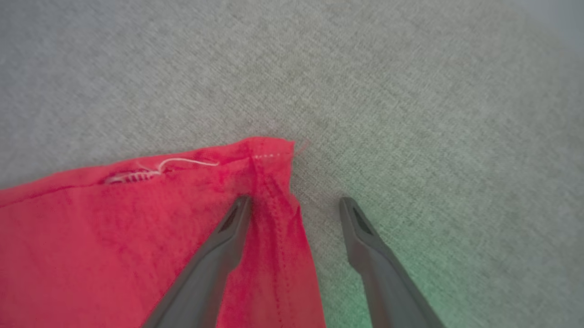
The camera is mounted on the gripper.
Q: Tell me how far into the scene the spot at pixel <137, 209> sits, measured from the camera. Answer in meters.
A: 0.10 meters
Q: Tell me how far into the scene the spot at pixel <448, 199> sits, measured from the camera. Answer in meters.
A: 0.10 meters
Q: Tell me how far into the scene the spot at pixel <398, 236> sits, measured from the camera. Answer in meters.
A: 0.10 meters
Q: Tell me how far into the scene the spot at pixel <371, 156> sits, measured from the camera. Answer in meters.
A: 0.10 meters
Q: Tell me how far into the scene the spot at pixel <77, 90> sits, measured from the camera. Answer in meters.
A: 0.11 meters
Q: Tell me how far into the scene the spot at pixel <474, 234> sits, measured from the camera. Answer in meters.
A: 0.09 meters
